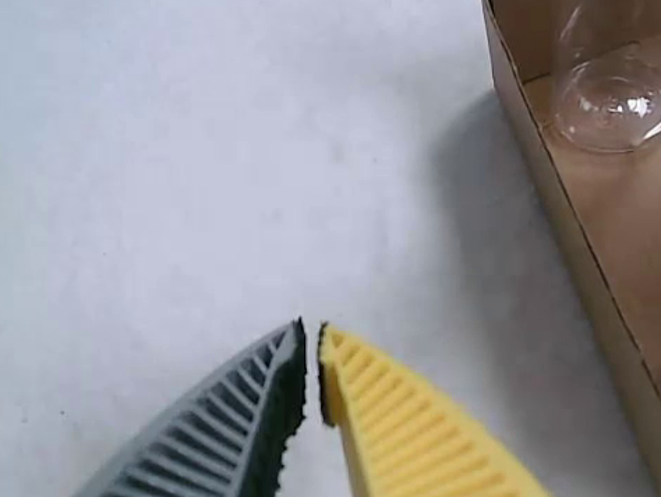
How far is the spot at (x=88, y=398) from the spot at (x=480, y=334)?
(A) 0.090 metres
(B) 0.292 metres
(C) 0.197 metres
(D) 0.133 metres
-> D
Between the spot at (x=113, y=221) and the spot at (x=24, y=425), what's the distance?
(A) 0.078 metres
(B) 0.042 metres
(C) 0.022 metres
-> A
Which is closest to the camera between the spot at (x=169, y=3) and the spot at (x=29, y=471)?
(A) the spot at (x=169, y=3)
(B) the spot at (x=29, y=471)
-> B
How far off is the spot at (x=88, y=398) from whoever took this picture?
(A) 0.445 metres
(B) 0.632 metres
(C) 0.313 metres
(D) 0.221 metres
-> D
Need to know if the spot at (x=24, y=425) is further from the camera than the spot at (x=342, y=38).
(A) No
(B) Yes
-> A
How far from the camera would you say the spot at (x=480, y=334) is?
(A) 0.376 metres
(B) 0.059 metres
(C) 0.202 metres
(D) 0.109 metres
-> C
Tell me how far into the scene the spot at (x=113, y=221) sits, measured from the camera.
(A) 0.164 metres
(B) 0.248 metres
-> B
